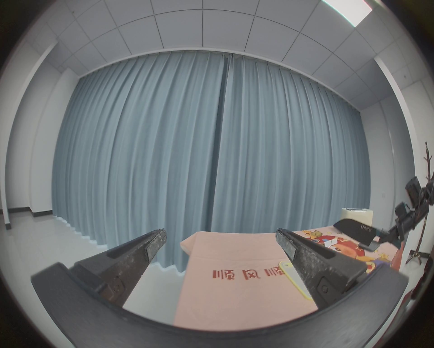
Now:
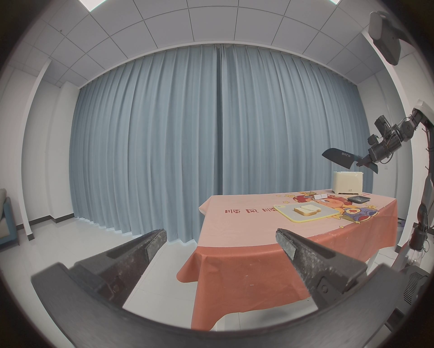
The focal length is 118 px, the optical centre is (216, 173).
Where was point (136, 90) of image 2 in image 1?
[132, 89]
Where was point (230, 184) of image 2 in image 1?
[222, 209]
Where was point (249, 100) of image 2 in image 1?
[253, 116]
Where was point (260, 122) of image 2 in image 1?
[263, 142]
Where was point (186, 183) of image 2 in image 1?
[171, 203]
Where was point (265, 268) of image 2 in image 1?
out of view
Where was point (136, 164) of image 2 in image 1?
[118, 172]
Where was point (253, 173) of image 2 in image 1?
[249, 199]
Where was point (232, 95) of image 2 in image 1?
[235, 108]
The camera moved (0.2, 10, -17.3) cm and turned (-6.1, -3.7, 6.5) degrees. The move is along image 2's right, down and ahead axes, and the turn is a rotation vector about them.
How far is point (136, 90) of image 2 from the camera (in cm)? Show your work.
In image 1: (132, 89)
Lens distortion: too large to triangulate
Estimated depth ≈ 119.4 cm
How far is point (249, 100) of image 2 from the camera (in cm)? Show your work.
In image 1: (253, 116)
Lens distortion: too large to triangulate
Estimated depth ≈ 125.2 cm
